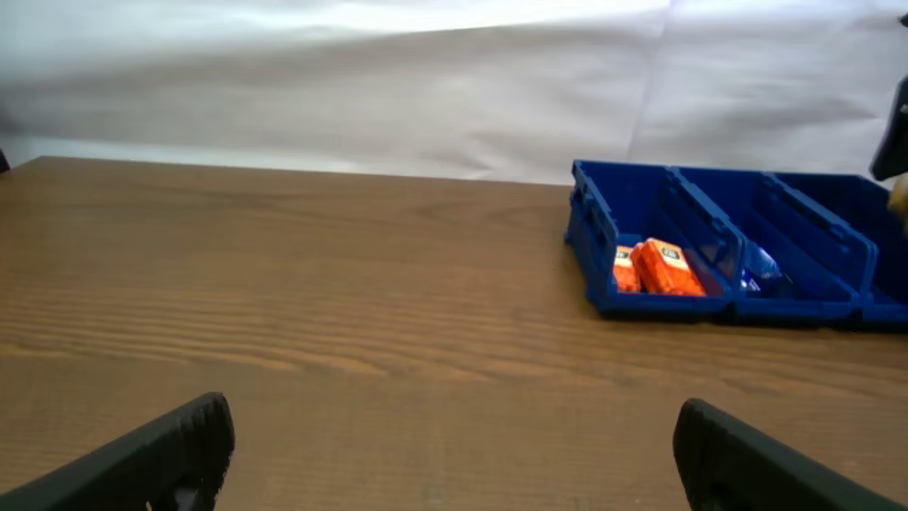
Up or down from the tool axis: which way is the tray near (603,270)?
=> down
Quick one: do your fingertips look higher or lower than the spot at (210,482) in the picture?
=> higher
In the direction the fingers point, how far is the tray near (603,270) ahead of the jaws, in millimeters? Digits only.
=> 265
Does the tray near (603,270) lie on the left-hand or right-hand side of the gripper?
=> right
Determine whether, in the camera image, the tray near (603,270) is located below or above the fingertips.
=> above
